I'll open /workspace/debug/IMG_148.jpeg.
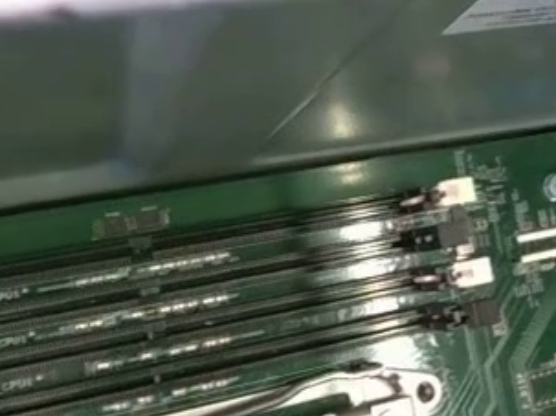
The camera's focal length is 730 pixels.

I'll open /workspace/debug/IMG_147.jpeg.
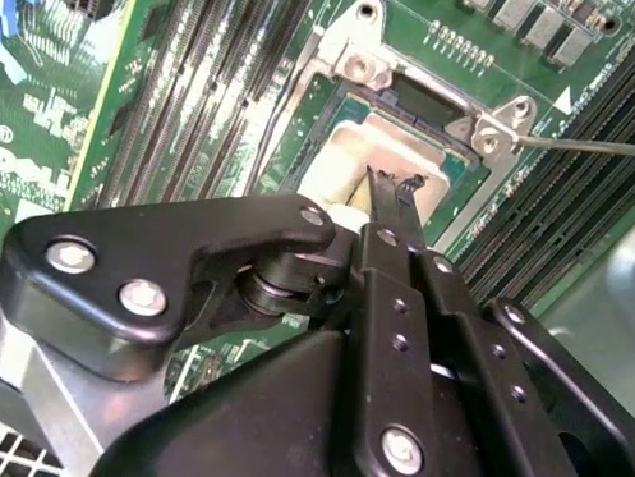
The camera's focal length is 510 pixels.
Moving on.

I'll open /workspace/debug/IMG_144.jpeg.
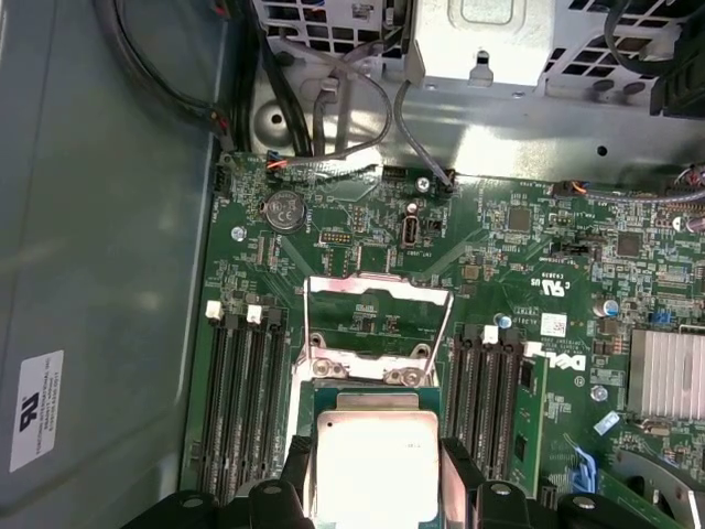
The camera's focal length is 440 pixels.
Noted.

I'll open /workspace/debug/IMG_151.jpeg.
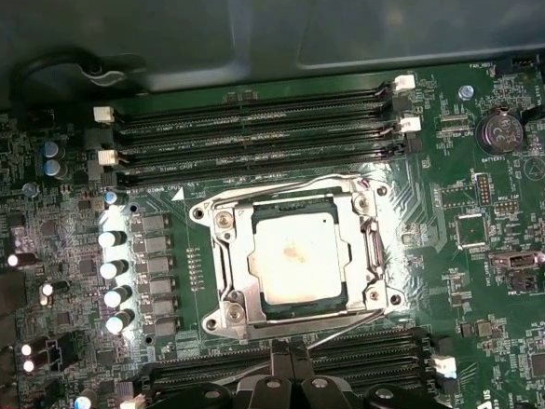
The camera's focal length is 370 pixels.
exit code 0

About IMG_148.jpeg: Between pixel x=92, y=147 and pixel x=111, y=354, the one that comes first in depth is pixel x=92, y=147.
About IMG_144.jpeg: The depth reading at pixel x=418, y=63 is 0.155 m.
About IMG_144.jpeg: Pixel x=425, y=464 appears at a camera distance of 0.143 m.
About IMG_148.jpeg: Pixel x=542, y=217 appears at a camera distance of 0.204 m.
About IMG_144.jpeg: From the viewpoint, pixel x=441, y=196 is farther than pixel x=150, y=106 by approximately 0.067 m.
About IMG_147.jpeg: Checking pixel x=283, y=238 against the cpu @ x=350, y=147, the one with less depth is pixel x=283, y=238.
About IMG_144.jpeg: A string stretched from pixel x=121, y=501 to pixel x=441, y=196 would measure 0.202 m.
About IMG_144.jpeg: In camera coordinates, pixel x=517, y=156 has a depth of 0.245 m.
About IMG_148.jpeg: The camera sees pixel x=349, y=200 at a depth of 0.190 m.
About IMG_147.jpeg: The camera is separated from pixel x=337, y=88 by 0.150 m.
